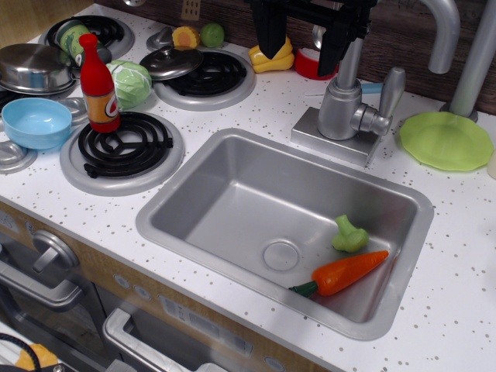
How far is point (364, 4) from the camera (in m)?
0.319
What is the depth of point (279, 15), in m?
0.377
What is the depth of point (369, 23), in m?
0.336
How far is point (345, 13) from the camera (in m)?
0.331
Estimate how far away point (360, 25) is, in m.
0.335
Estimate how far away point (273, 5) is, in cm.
35.9
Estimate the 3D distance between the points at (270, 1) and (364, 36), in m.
0.076
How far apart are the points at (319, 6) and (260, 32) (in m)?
0.051
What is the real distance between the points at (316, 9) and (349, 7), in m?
0.025
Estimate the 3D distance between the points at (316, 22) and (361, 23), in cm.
3.4
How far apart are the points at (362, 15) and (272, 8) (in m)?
0.069
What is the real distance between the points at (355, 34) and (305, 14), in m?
0.040
